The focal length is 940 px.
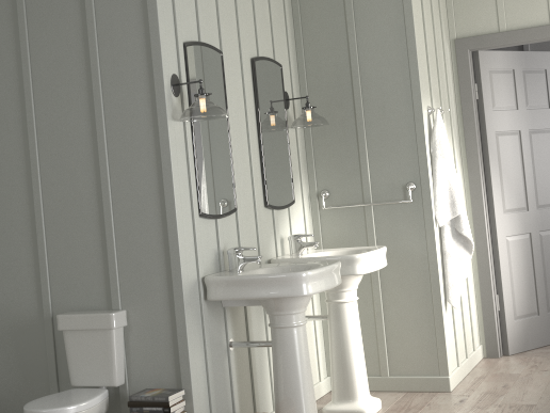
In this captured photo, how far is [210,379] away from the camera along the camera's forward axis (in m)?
4.47

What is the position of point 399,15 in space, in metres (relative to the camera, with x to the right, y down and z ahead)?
(0.74, -1.15, 5.65)

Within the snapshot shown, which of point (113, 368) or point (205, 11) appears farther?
point (205, 11)

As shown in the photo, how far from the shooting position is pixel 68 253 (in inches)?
179

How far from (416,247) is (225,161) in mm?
1490

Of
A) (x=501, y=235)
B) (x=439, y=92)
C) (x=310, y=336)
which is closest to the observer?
(x=310, y=336)

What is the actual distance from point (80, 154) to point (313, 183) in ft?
6.05

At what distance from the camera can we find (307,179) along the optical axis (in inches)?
232

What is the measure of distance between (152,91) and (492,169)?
3.06 meters

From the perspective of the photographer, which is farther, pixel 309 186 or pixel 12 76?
pixel 309 186

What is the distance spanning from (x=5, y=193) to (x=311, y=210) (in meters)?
2.02

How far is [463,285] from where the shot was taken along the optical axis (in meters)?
6.26

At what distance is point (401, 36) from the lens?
565cm

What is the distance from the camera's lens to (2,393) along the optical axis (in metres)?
4.74

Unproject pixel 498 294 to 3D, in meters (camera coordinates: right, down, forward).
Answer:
(1.53, 0.60, 6.59)

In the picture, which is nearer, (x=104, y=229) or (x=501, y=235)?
(x=104, y=229)

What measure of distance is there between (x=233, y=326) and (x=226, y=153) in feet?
2.87

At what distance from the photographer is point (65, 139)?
14.8ft

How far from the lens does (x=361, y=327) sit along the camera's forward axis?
5844 millimetres

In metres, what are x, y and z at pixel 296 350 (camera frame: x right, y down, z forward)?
(0.10, 0.68, 4.50)

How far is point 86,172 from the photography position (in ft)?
14.7

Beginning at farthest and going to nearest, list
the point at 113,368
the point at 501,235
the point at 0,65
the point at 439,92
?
the point at 501,235 → the point at 439,92 → the point at 0,65 → the point at 113,368

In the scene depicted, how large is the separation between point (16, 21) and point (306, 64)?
1970mm
